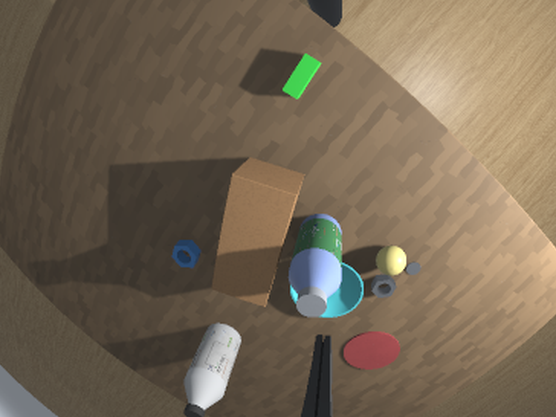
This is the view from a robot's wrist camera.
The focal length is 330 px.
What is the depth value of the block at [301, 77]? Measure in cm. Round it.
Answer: 36 centimeters.
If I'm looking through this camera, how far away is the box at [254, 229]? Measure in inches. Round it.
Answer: 15 inches.
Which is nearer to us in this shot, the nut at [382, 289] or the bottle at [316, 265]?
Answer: The bottle.
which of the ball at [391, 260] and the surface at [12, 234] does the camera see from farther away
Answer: The surface at [12, 234].
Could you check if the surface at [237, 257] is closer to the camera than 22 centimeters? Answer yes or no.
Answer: No.
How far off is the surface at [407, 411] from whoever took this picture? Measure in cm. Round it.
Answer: 60 centimeters.
